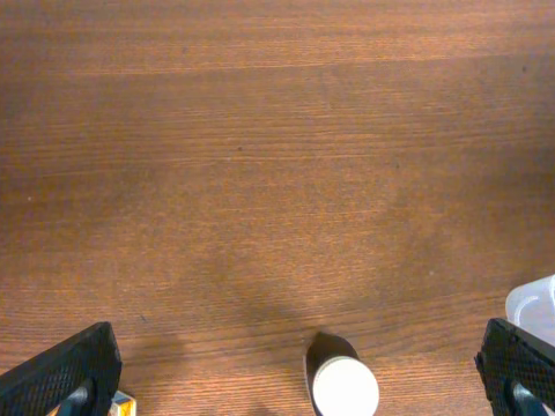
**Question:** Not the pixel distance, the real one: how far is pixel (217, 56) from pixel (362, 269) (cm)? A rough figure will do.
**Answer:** 26 centimetres

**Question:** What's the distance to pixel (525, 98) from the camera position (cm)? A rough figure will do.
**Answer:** 35 centimetres

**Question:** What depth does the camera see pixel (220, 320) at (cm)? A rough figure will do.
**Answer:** 30 centimetres

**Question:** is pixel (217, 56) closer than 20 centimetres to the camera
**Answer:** No

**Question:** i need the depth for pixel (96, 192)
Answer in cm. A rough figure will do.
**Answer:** 34 centimetres

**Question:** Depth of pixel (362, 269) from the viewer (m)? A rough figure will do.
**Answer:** 0.30 metres

